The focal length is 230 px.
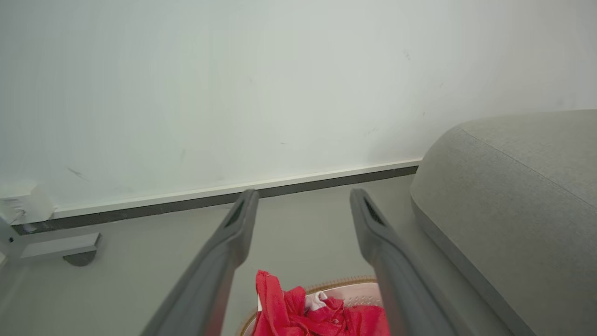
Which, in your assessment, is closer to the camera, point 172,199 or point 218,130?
point 218,130

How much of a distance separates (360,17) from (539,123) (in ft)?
1.522

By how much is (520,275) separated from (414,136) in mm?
531

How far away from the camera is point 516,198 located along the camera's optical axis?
386 mm

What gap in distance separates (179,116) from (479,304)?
2.760ft

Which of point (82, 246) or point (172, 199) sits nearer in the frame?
point (82, 246)

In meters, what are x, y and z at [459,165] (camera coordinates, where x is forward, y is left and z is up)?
(0.484, -0.347, 0.027)

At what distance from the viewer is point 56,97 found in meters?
0.463

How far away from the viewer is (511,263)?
39.7 cm

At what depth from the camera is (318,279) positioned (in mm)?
548

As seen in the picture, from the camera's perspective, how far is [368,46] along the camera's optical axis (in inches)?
22.91

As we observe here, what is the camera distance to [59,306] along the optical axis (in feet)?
1.538

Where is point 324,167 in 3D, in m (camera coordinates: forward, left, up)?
(0.779, -0.086, 0.036)

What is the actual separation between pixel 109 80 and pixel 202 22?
0.238m

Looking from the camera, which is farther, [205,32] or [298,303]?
[205,32]

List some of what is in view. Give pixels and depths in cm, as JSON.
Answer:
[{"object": "clothing", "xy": [298, 310], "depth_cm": 36.0}, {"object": "basket", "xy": [347, 283], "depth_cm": 39.4}]

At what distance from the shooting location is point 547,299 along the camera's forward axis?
0.345 meters

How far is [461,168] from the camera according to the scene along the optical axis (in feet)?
1.574
